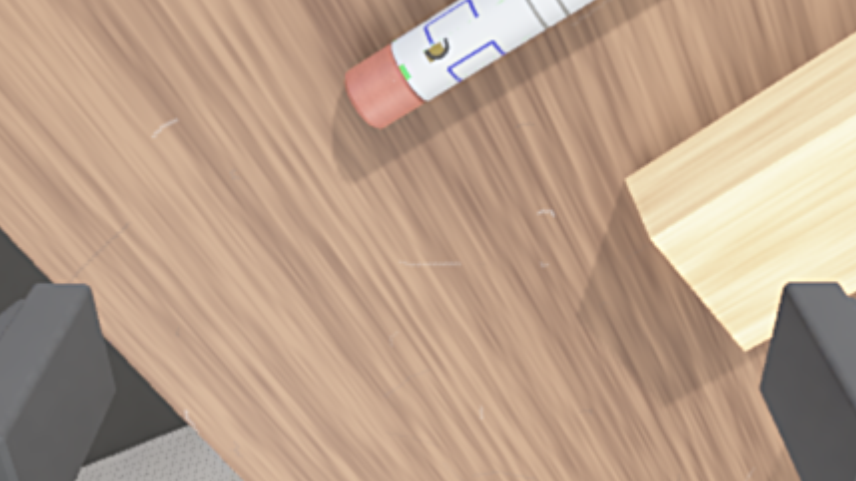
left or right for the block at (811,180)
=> Right.
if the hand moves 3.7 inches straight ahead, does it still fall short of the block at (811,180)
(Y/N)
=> N.
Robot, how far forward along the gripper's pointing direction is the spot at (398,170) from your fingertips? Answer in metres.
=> 0.088 metres.
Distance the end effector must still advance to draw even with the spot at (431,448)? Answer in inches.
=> 3.7 inches.
